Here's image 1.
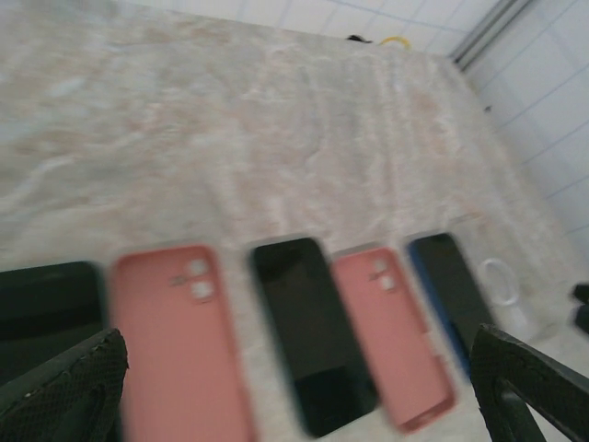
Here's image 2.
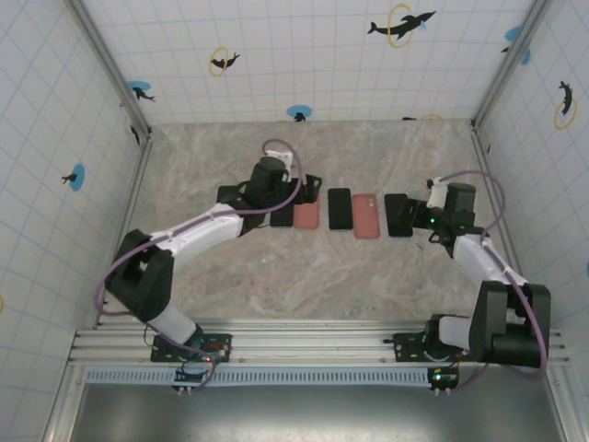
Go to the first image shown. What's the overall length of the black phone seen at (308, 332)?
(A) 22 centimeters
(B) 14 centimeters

B

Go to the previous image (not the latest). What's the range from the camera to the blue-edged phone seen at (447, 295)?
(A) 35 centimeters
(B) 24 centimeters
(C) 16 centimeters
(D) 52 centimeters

A

